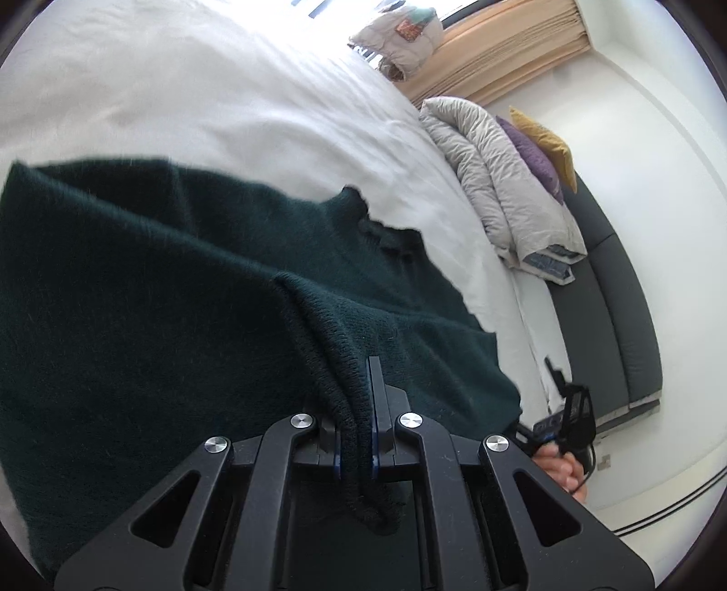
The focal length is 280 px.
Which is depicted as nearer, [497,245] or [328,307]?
[328,307]

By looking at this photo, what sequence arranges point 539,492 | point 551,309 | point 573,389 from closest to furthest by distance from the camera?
point 539,492
point 573,389
point 551,309

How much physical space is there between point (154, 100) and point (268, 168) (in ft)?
0.347

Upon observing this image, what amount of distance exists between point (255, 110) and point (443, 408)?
0.975 ft

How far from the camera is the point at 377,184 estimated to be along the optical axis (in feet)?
1.054

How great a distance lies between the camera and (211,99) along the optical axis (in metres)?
0.157

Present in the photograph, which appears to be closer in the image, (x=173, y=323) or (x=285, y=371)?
(x=173, y=323)

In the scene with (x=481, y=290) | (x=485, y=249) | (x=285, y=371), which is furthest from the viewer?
(x=485, y=249)

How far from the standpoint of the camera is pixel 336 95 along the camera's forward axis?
37.6 centimetres

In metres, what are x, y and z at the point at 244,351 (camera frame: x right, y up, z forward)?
(-0.051, -0.026, 0.117)

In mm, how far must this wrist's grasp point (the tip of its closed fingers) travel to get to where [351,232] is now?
127

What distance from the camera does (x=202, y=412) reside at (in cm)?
9.4

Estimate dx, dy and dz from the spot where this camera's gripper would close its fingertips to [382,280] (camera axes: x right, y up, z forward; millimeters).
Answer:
(21, 45, 92)

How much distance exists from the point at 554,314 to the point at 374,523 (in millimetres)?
1308

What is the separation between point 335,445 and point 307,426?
10 mm

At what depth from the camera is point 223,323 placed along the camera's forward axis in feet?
0.372

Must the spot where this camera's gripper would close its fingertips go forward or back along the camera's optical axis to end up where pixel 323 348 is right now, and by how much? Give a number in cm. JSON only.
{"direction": "back", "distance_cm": 3.1}

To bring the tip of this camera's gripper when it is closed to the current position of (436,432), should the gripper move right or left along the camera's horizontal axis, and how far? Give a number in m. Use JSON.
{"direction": "right", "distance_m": 0.024}

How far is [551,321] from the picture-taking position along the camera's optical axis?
3.247 ft

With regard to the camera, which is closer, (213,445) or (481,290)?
(213,445)

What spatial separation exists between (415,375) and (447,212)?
17.91 inches

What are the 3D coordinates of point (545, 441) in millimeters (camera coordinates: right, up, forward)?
(217, -170, 231)

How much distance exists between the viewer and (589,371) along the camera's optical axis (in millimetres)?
1009

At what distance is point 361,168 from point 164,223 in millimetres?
248

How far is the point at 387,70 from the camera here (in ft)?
5.011

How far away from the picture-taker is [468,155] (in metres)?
0.995

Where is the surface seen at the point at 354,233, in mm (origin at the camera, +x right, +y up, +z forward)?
(-2, 50, 228)
